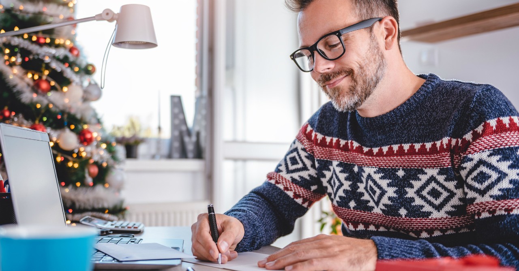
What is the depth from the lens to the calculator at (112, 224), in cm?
129.3
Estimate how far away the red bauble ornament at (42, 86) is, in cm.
196.8
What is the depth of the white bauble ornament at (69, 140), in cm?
196.1
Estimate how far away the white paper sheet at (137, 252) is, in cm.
90.3
